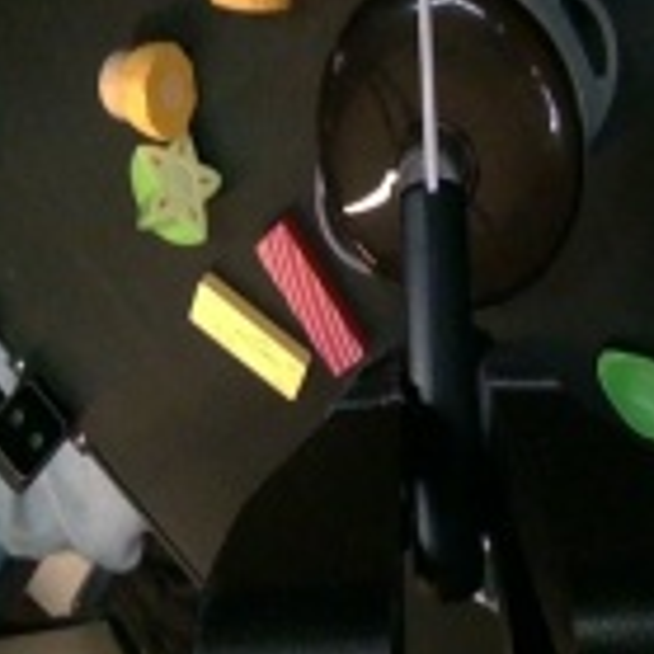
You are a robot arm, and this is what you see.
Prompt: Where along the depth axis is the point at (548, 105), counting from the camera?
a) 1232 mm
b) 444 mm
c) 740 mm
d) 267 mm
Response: d

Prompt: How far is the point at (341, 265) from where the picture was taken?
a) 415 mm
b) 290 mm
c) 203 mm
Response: a

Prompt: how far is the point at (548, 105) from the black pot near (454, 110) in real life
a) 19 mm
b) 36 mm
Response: b

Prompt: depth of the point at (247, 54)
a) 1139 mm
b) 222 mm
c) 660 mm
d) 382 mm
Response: d

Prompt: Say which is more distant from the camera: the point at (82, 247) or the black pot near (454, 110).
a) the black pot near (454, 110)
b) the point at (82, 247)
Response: b

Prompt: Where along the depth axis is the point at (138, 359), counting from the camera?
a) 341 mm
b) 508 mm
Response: b

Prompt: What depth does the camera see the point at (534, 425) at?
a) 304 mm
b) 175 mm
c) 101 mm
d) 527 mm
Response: c

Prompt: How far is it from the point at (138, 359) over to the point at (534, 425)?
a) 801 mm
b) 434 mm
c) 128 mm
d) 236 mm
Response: b

